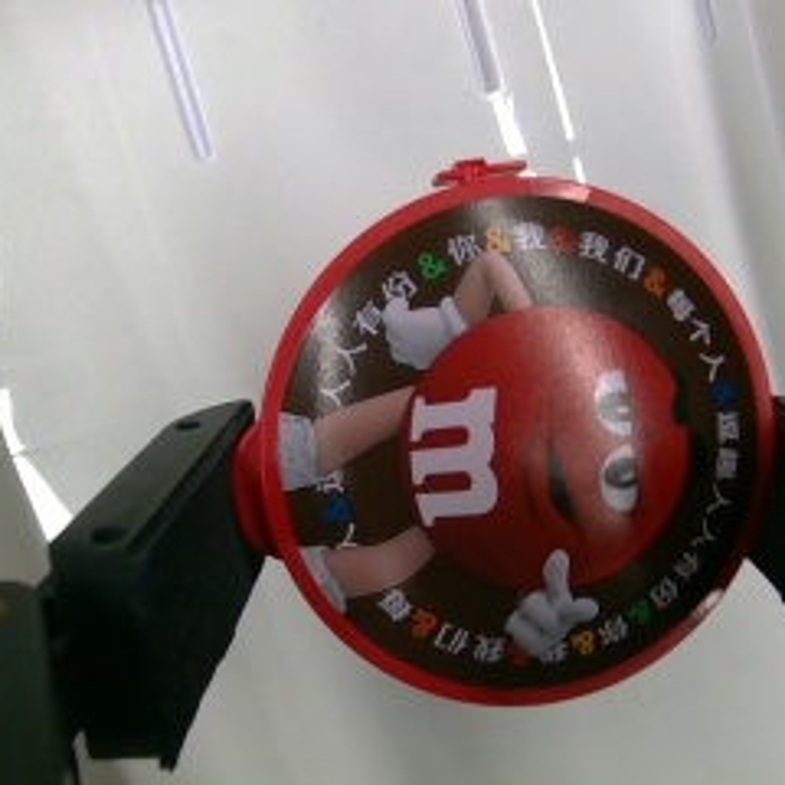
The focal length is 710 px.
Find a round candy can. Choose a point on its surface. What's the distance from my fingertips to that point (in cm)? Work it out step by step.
Where the fingertips would meet: at (503, 433), depth ≈ 11.2 cm
Round candy can: at (508, 459), depth ≈ 7.8 cm
Forward = object depth - fingertip depth = 7.8 - 11.2 = -3.4 cm
Right of the fingertips ≈ -0.2 cm
Down from the fingertips ≈ 0.1 cm
Straight-line distance = sqrt(forward^2 + right^2 + down^2) = sqrt((-3.4)^2 + (-0.2)^2 + 0.1^2) = 3.4 cm
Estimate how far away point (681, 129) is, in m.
0.167
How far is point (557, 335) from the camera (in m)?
0.077
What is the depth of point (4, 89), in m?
0.141
